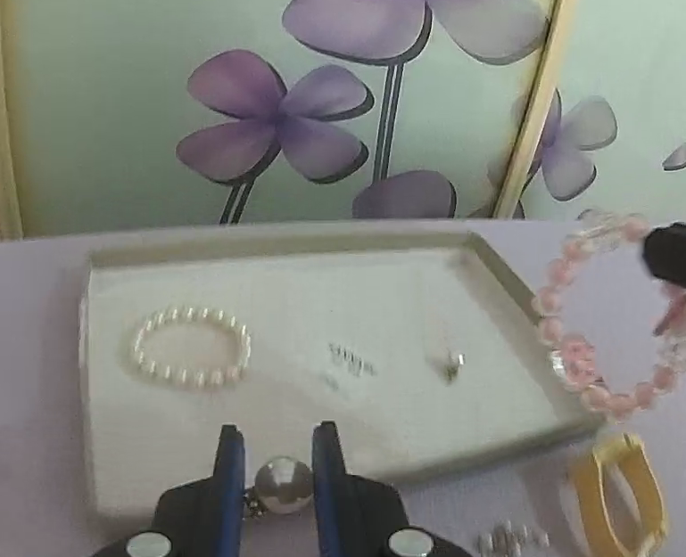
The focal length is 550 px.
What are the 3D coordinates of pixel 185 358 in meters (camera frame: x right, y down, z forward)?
(-0.090, 0.046, 0.300)

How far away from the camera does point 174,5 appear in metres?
0.586

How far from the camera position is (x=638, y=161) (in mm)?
1107

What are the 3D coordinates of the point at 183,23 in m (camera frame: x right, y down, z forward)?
(-0.188, -0.319, 0.604)

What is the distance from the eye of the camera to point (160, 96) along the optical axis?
0.652m

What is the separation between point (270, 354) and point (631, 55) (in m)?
0.979

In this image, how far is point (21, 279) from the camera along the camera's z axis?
0.327 metres

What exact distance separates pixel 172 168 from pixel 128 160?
0.206ft

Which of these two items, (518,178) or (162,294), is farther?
(518,178)

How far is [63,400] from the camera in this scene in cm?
25.9

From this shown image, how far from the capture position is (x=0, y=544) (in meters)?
0.186

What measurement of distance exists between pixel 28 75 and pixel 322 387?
0.553 m

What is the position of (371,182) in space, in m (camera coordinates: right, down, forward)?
(0.046, -0.151, 0.854)

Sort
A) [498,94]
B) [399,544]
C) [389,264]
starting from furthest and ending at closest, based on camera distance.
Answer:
[498,94] → [389,264] → [399,544]

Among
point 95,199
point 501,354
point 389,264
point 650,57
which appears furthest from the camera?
point 650,57

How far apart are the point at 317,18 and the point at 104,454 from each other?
609 mm

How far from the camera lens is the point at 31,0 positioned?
51.0 cm

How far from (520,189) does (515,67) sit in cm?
23.2

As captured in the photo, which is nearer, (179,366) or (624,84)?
(179,366)

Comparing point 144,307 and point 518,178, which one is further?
point 518,178

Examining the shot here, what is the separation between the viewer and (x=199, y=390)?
0.933 ft

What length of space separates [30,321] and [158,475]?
0.141m

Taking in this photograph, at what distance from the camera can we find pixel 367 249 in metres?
0.408
